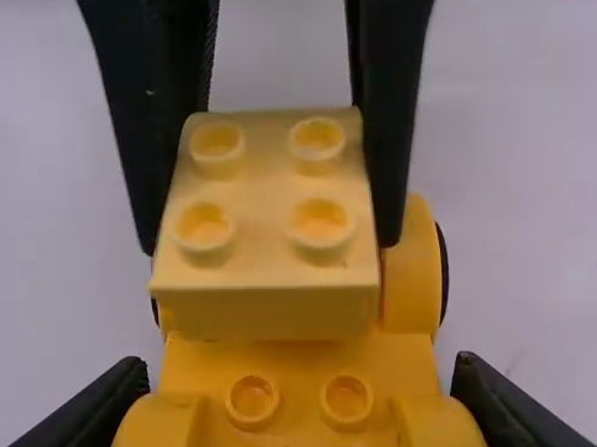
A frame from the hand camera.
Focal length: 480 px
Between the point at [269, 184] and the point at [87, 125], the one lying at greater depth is the point at [87, 125].
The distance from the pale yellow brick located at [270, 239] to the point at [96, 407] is 0.037 m.
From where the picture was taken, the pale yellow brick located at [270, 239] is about 0.074 m away.
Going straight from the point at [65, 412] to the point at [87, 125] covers 0.123 m.
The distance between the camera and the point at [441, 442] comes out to 0.072 m.
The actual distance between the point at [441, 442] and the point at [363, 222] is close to 0.034 m.
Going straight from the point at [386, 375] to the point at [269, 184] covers 0.041 m.
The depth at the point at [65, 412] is 0.070 m.
